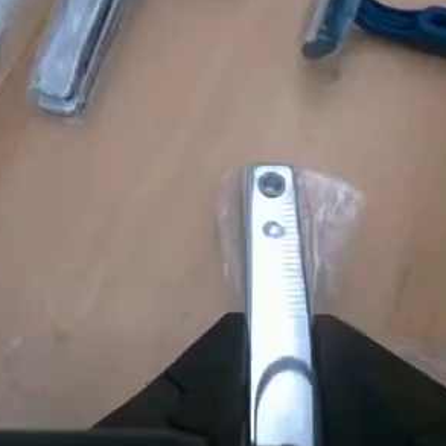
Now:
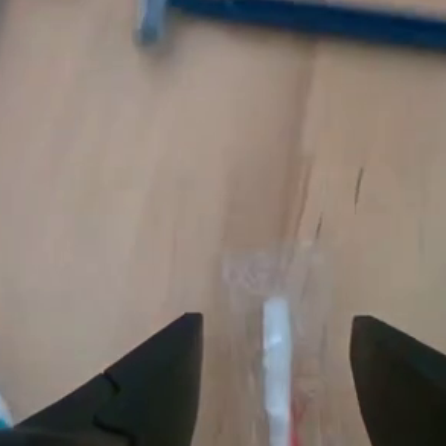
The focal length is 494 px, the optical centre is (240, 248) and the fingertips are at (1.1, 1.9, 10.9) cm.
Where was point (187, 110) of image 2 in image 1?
[356, 144]
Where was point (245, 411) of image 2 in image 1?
out of view
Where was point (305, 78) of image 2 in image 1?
out of view
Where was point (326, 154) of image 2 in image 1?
out of view
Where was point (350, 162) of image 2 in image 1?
out of view
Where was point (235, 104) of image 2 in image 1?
[418, 145]
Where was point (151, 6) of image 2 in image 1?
[336, 8]
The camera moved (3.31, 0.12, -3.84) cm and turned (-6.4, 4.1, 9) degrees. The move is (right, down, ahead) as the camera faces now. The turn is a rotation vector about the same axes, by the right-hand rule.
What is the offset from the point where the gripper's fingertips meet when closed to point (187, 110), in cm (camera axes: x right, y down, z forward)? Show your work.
Match in image 1: (356, 144)
Lens distortion: small
With the camera's turn undone = (356, 144) rotated by (6.4, -4.1, -9) degrees = (300, 72)
Disparity in x = 300 − 187 = 113 px
Pixels from centre = 300 − 240 = 60 px
Depth = (focal length × move right − pixels from centre × move ahead) ÷ disparity = (494 × 3.31 − 60 × (-3.84)) ÷ 113 = (1635.14 − (-230.4)) ÷ 113 = 1865.54 ÷ 113 = 16.5 cm
Right of the camera = (x − centre x) × depth ÷ focal length = (187 − 240) × 16.5 ÷ 494 = -1.8 cm
Down from the camera = (y − centre y) × depth ÷ focal length = (110 − 248) × 16.5 ÷ 494 = -4.6 cm
Offset = (right, down, depth) − fingertips = (-1.8, -4.6, 16.5) − (1.1, 1.9, 10.9) = (-2.9, -6.5, 5.6) cm
Between the fingers? no
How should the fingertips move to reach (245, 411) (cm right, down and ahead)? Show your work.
Match in image 1: out of view, so can't triangulate
Depth ≈ 14.2 cm
Right of the camera = (x − centre x) × depth ÷ focal length = (245 − 240) × 14.2 ÷ 494 = 0.1 cm
Down from the camera = (y − centre y) × depth ÷ focal length = (411 − 248) × 14.2 ÷ 494 = 4.7 cm
Offset = (right, down, depth) − fingertips = (0.1, 4.7, 14.2) − (1.1, 1.9, 10.9) = (-1.0, 2.8, 3.3) cm
Between the fingers? no
